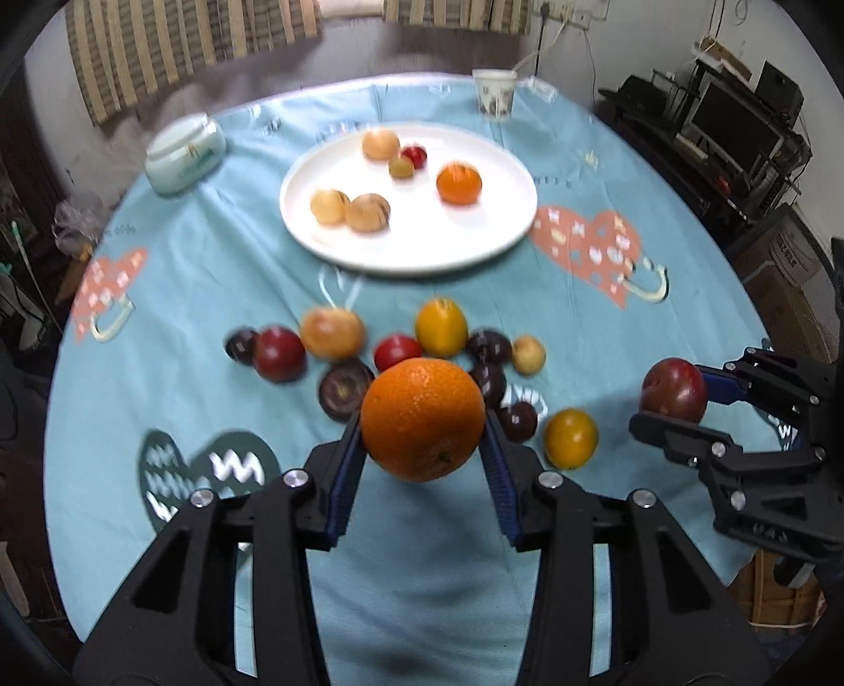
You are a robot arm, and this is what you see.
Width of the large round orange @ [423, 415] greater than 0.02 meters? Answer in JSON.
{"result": true}
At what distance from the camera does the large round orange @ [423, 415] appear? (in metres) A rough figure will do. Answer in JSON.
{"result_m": 0.09}
